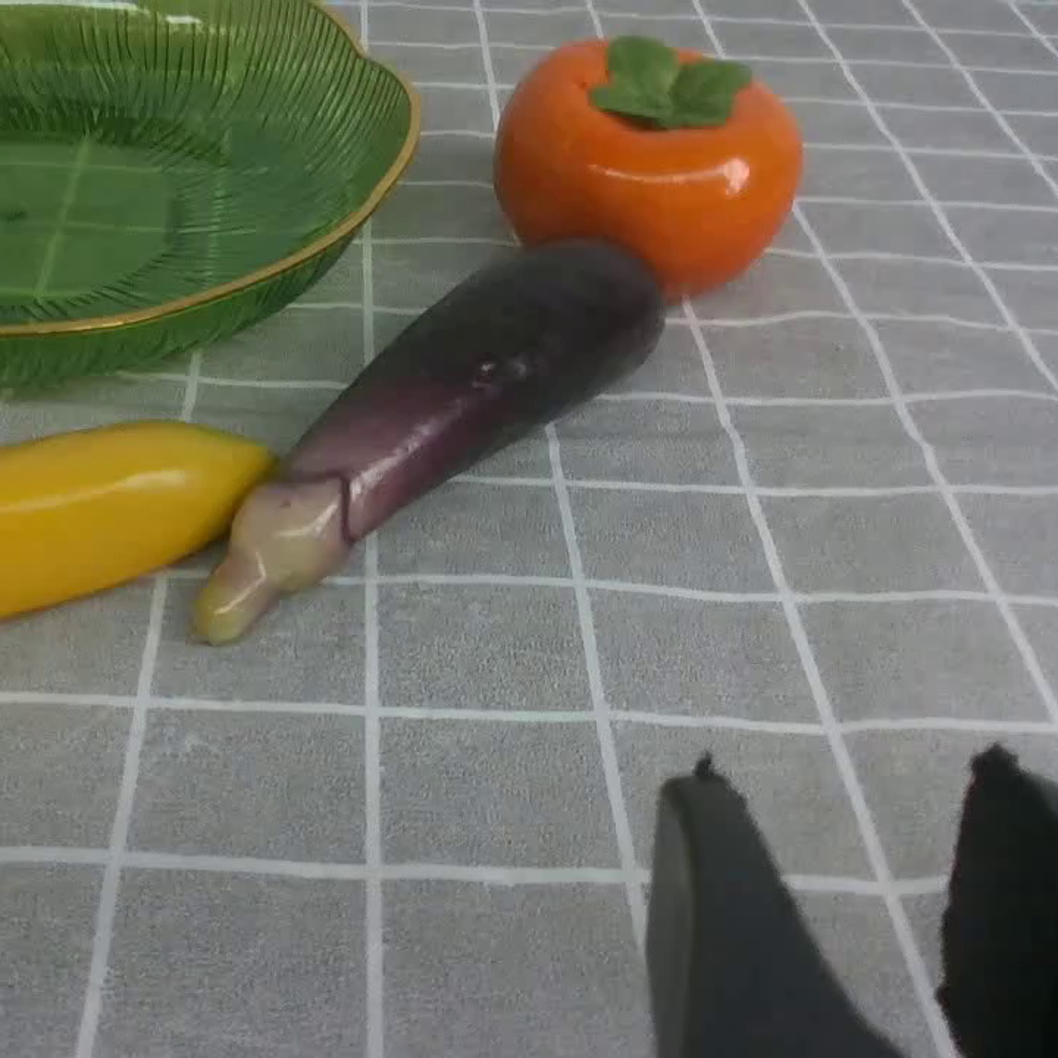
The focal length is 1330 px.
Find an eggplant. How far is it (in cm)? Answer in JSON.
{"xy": [463, 381], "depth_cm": 31.5}
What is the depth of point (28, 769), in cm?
26.3
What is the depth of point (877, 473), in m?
0.341
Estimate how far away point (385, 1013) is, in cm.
22.8
